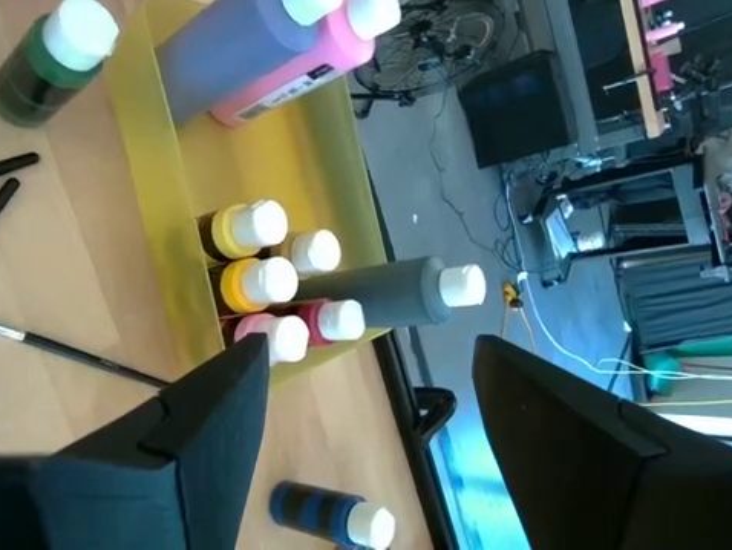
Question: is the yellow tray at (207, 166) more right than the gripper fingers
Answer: No.

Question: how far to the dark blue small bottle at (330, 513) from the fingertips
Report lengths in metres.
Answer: 0.287 m.

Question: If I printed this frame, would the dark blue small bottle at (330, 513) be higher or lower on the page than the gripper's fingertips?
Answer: Lower.

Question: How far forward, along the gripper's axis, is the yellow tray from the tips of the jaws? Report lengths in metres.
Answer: 0.295 m.

